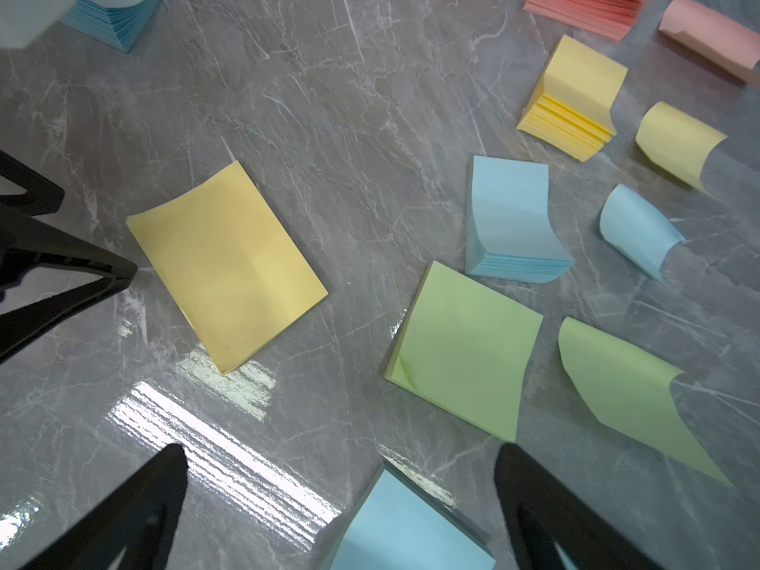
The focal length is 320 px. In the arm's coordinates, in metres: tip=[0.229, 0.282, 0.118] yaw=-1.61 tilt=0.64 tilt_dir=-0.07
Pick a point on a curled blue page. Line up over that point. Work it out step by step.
Curled blue page: at (637, 226)
Spot straight below the gripper: (339, 397)
Offset right in the image ≈ 0.203 m
Offset up in the image ≈ 0.105 m
Image right, in the arm's axes = (cos(yaw), sin(yaw)) = (cos(-1.61), sin(-1.61)) = (-0.039, -0.999)
Image up, in the arm's axes = (-sin(yaw), cos(yaw)) = (0.999, -0.039)
Move = offset right × image right + offset up × image up = 0.203 × (-0.039, -0.999) + 0.105 × (0.999, -0.039) = (0.097, -0.207) m
Target = tip + move = (0.229, 0.282) + (0.097, -0.207) = (0.326, 0.075) m
Distance to move = √(0.097² + (-0.207)²) = 0.229 m
Lined up before moving (within 0.02 m)? 0.229 ≥ 0.02, so no
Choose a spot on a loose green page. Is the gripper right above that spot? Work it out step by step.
Loose green page: at (635, 395)
Spot straight below the gripper: (339, 397)
Offset right in the image ≈ 0.184 m
Offset up in the image ≈ 0.002 m
Image right, in the arm's axes = (cos(yaw), sin(yaw)) = (cos(-1.61), sin(-1.61)) = (-0.039, -0.999)
Image up, in the arm's axes = (-sin(yaw), cos(yaw)) = (0.999, -0.039)
Move = offset right × image right + offset up × image up = 0.184 × (-0.039, -0.999) + 0.002 × (0.999, -0.039) = (-0.005, -0.184) m
Target = tip + move = (0.229, 0.282) + (-0.005, -0.184) = (0.224, 0.098) m
Distance to move = √((-0.005)² + (-0.184)²) = 0.184 m
Lined up (within 0.02 m)? 0.184 ≥ 0.02, so no
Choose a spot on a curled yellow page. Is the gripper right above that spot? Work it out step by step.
Curled yellow page: at (680, 140)
Spot straight below the gripper: (339, 397)
Offset right in the image ≈ 0.243 m
Offset up in the image ≈ 0.165 m
Image right, in the arm's axes = (cos(yaw), sin(yaw)) = (cos(-1.61), sin(-1.61)) = (-0.039, -0.999)
Image up, in the arm's axes = (-sin(yaw), cos(yaw)) = (0.999, -0.039)
Move = offset right × image right + offset up × image up = 0.243 × (-0.039, -0.999) + 0.165 × (0.999, -0.039) = (0.155, -0.249) m
Target = tip + move = (0.229, 0.282) + (0.155, -0.249) = (0.384, 0.033) m
Distance to move = √(0.155² + (-0.249)²) = 0.293 m
Lined up (within 0.02 m)? 0.293 ≥ 0.02, so no
